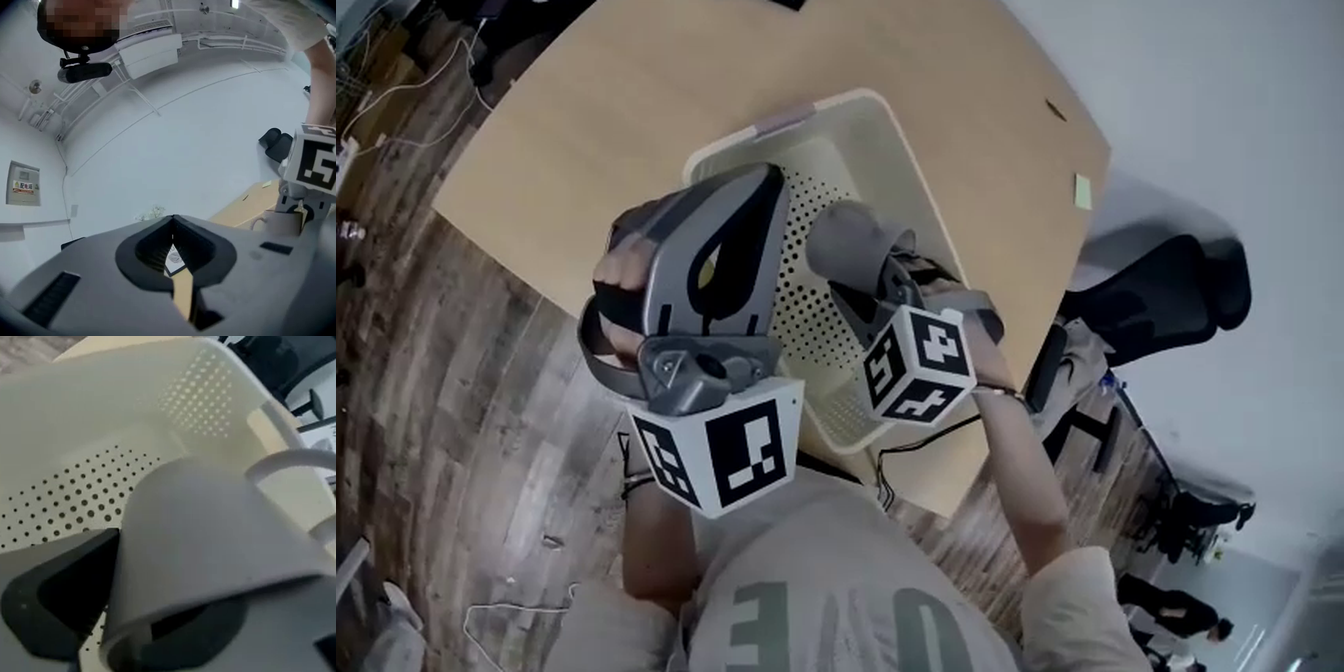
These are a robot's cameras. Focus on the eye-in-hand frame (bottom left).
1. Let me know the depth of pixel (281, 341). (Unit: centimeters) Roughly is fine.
Approximately 80 cm.
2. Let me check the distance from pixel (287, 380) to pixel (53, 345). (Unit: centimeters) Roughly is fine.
Approximately 166 cm.
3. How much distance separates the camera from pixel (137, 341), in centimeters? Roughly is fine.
Approximately 30 cm.
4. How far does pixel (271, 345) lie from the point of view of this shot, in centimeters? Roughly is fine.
Approximately 83 cm.
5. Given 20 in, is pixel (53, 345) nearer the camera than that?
No.
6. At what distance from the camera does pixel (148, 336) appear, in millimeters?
Approximately 319 mm.
